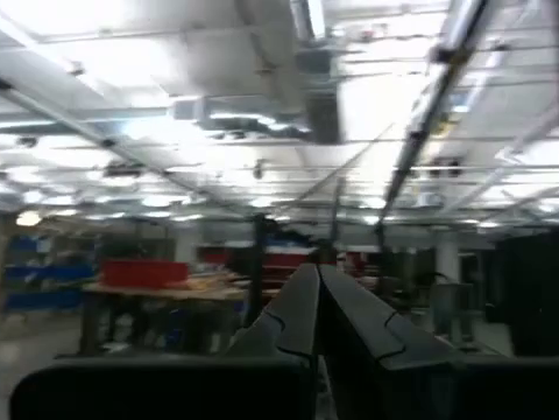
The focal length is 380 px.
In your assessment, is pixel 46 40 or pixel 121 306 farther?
pixel 121 306

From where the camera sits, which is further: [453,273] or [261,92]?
[453,273]

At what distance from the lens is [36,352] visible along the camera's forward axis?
3.58 m

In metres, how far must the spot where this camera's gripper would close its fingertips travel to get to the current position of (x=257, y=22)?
2.55

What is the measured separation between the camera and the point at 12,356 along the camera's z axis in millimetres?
3475

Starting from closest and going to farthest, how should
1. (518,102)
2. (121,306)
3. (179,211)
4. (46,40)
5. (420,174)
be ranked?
(46,40)
(518,102)
(121,306)
(420,174)
(179,211)

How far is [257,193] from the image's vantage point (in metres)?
4.48

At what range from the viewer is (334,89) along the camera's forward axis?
114.59 inches

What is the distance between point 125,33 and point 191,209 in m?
2.62

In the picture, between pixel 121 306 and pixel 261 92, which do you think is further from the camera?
pixel 121 306

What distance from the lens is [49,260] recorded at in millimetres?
4087

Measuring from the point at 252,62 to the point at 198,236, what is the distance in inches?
102.43

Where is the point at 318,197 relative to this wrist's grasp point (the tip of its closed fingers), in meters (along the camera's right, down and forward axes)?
(0.433, -0.158, 4.187)

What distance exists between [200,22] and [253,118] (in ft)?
3.29

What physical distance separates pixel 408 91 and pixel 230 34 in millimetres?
1407

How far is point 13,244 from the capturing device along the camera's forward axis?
3.98 meters

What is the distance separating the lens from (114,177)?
166.78 inches

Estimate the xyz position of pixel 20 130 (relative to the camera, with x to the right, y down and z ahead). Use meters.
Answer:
(-2.384, -0.734, 3.476)

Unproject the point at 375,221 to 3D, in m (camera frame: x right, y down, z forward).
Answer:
(1.055, 0.122, 4.130)

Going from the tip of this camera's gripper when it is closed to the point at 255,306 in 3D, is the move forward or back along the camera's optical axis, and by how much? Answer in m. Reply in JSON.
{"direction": "forward", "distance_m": 1.160}

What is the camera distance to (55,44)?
255.7 cm

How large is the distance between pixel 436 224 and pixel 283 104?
2.11 meters

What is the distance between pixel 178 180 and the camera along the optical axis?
4.34 m

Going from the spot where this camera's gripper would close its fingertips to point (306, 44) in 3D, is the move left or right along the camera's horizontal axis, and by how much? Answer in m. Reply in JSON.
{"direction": "right", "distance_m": 0.171}

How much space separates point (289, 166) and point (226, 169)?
0.70 m

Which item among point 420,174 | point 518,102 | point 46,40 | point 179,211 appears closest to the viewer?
point 46,40

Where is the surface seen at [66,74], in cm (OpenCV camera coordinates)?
(-157.3, -100.4, 279.9)
